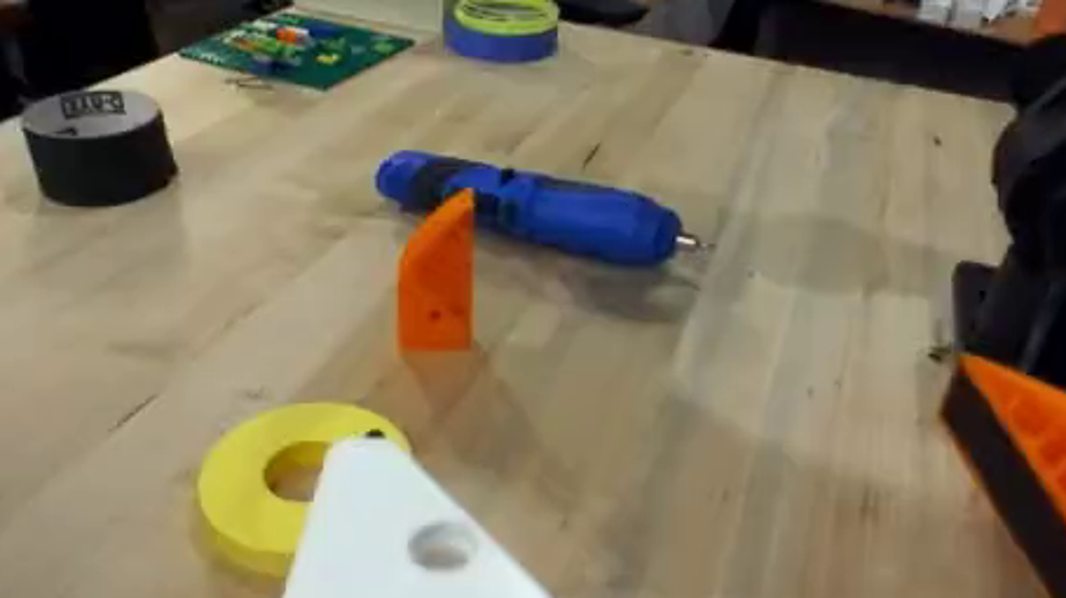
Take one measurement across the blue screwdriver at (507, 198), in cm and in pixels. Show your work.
Physical size ≈ 21.8 cm
Edge pixels: (381, 167), (699, 247)
Size in the image = √((699 − 381)² + (247 − 167)²) = 328 px
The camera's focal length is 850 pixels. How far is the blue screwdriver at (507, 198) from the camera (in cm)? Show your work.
Distance = focal length × physical size ÷ size in the image = 850 × 21.8 ÷ 328 = 56.5 cm
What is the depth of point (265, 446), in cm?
37.4
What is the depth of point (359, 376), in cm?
44.3
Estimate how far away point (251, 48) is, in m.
0.813
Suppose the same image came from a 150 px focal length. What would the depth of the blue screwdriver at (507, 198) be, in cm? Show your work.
Distance = focal length × physical size ÷ size in the image = 150 × 21.8 ÷ 328 = 10.0 cm
